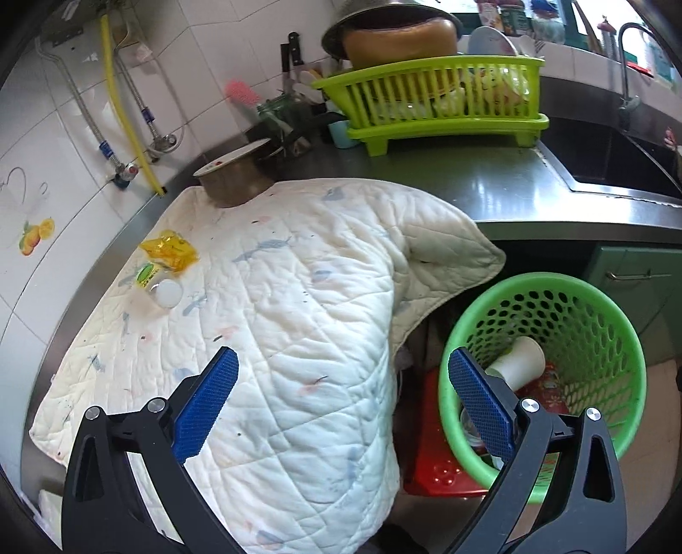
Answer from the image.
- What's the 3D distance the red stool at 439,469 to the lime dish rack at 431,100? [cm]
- Around 63.7 cm
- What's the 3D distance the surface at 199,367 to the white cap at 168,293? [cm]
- Around 14.6 cm
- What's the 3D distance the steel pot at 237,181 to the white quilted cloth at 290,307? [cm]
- Around 33.4 cm
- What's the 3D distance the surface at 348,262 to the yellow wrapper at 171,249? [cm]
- Around 28.3 cm
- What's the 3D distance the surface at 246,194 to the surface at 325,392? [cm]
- Around 43.2 cm
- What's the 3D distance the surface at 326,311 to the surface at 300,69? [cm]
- Around 72.7 cm
